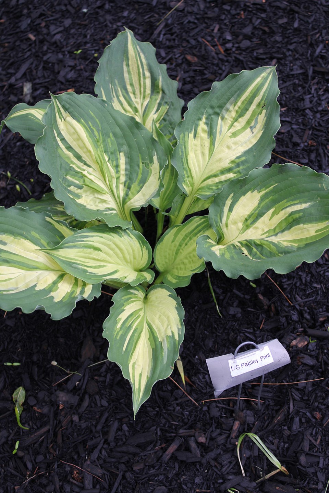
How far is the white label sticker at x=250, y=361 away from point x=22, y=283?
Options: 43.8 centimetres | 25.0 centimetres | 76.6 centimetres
25.0 centimetres
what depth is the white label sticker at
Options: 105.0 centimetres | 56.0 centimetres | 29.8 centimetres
56.0 centimetres
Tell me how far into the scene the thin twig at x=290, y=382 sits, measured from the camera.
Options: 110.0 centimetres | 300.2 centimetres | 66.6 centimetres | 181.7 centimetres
66.6 centimetres
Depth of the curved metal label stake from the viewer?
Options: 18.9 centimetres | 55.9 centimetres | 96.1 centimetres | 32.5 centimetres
55.9 centimetres
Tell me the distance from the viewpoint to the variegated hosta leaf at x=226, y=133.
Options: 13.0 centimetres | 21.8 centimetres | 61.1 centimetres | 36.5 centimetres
61.1 centimetres
